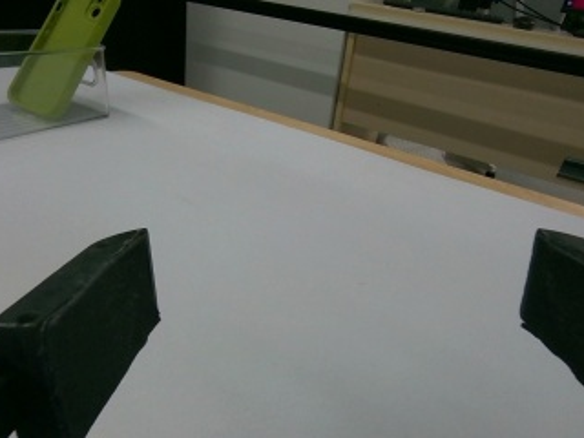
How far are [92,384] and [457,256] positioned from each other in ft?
0.866

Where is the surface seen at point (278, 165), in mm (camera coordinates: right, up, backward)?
(-13, 52, -386)

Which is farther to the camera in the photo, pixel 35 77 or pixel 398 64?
pixel 398 64

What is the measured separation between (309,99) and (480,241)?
1361 millimetres

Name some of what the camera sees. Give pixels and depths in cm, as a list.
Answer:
- lime-green phone (61, 57): 37.8 cm

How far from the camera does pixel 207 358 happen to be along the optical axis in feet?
0.613

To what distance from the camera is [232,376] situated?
180mm

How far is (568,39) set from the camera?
107.5cm

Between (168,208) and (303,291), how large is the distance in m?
0.125

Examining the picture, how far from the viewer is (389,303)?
23.2cm

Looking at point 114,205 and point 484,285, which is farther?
point 114,205

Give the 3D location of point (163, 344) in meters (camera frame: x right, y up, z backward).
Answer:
(-0.062, -0.060, -0.191)

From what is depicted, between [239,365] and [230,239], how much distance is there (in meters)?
0.102

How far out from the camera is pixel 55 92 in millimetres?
389

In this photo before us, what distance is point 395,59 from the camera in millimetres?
1370

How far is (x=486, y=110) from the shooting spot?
4.204ft

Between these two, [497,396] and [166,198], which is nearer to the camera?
[497,396]

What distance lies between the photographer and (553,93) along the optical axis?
116.3 centimetres
